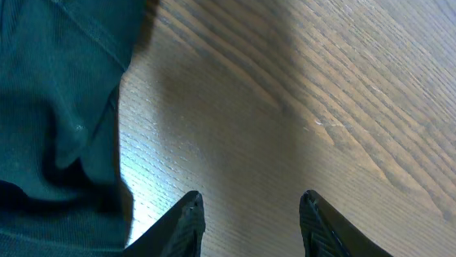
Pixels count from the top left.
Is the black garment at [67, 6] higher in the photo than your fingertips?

Yes.

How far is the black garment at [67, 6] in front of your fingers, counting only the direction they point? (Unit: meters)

Still 0.062 m.

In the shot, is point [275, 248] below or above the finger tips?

Point [275, 248] appears below the finger tips in the shot.

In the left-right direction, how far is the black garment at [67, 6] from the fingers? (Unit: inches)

3.4 in left or so.

